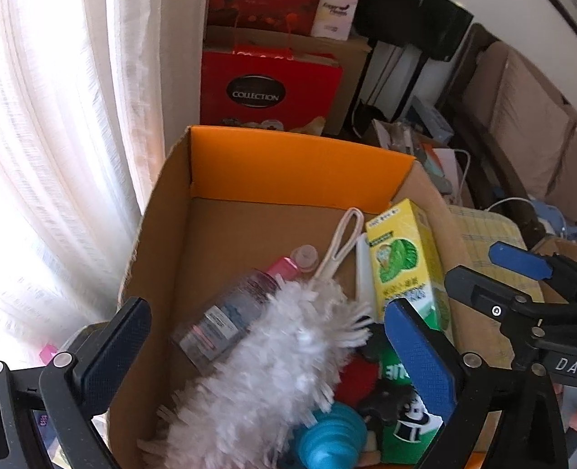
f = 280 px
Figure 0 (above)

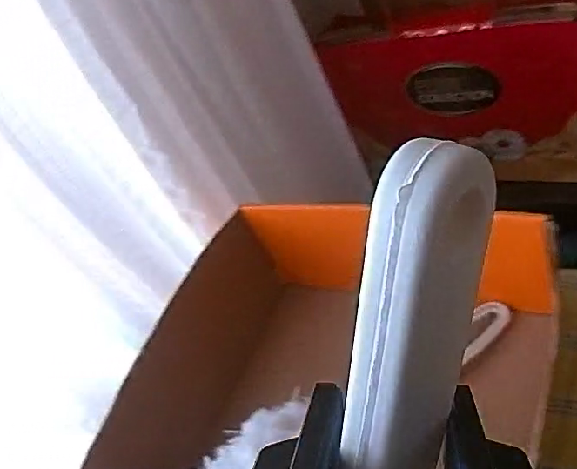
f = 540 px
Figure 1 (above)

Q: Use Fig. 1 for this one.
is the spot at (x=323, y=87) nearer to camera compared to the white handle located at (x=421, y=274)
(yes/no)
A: No.
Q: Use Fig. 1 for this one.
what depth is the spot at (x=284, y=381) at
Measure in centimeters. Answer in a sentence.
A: The range from the camera to the spot at (x=284, y=381) is 40.3 centimeters.
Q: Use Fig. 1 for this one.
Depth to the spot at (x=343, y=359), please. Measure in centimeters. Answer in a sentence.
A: Relative to the camera, the spot at (x=343, y=359) sits at a depth of 39.2 centimeters.
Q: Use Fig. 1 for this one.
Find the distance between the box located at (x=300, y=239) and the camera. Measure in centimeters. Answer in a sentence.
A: The box located at (x=300, y=239) appears at a camera distance of 40.8 centimeters.
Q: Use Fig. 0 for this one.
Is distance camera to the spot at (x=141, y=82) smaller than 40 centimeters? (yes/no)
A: Yes.
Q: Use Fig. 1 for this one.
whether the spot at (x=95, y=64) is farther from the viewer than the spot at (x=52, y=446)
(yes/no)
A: No.
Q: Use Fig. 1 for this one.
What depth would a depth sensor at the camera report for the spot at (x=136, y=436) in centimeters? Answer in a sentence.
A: The scene depth at the spot at (x=136, y=436) is 35.0 centimeters.
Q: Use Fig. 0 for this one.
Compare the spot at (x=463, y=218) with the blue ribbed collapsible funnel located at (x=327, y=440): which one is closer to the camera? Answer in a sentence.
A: Of the spot at (x=463, y=218) and the blue ribbed collapsible funnel located at (x=327, y=440), the one in front from the camera's view is the blue ribbed collapsible funnel located at (x=327, y=440).
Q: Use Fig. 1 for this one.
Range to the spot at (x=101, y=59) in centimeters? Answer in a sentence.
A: The range from the camera to the spot at (x=101, y=59) is 34.3 centimeters.
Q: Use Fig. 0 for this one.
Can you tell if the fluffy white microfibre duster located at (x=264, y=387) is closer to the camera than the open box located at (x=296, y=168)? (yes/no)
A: Yes.
